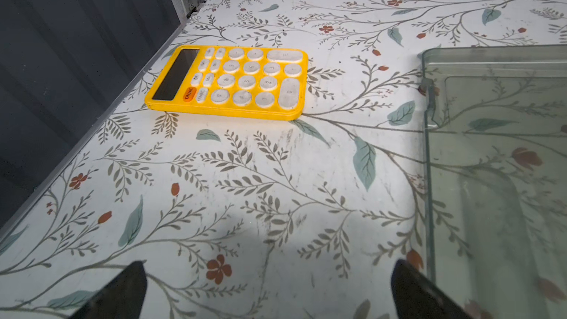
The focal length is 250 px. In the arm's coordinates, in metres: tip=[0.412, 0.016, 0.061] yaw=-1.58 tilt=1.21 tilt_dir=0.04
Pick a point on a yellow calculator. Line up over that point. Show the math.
Yellow calculator: at (232, 81)
Spot straight below the gripper: (278, 303)
Gap right in the picture ≈ -0.032 m
Gap up in the picture ≈ 0.158 m
Picture right, in the arm's axes = (cos(yaw), sin(yaw)) = (cos(-1.58), sin(-1.58)) = (-0.009, -1.000)
Picture up, in the arm's axes = (-sin(yaw), cos(yaw)) = (1.000, -0.009)
Move = gap right × picture right + gap up × picture up = -0.032 × (-0.009, -1.000) + 0.158 × (1.000, -0.009) = (0.158, 0.031) m
Target = tip + move = (0.412, 0.016) + (0.158, 0.031) = (0.570, 0.047) m
Length of the move = √(0.158² + 0.031²) = 0.161 m
Lined up to begin with (within 0.02 m)? 0.161 ≥ 0.02, so no
